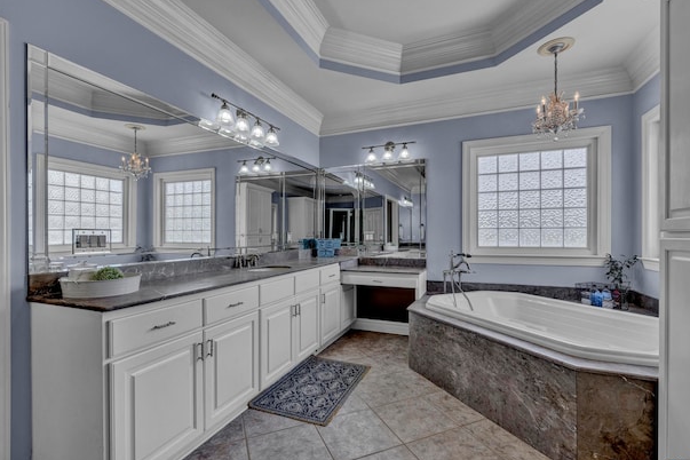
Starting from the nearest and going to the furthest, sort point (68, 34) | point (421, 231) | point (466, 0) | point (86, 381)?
1. point (86, 381)
2. point (68, 34)
3. point (466, 0)
4. point (421, 231)

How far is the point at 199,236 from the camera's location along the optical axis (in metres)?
2.41

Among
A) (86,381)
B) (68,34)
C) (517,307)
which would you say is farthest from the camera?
(517,307)

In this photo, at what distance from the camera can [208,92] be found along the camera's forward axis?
8.15 feet

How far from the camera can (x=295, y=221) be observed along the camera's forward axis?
147 inches

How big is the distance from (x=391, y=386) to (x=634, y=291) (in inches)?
91.0

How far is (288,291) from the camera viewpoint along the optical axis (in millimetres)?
2517

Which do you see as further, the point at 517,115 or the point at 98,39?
the point at 517,115

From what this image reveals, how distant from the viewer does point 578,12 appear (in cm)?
221

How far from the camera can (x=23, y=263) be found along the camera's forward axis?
145 centimetres

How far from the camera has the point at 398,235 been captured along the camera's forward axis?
3.89 m

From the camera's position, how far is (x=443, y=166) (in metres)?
3.60

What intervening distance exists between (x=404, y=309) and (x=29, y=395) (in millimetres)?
3135

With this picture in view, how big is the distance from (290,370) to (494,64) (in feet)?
10.3

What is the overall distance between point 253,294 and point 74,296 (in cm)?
92

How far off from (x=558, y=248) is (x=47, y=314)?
3863mm

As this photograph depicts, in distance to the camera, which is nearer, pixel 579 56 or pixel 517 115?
pixel 579 56

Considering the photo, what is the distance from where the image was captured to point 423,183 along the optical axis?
12.1 ft

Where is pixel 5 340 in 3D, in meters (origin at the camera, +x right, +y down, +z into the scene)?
(-1.45, 0.47, 1.37)

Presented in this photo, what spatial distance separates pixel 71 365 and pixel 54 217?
2.37 ft

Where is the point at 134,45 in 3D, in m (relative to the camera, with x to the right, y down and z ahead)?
(-1.26, -1.10, 1.93)

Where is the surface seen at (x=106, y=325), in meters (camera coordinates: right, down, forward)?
(-0.95, 0.38, 1.27)

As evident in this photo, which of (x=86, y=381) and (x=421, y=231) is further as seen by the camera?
(x=421, y=231)
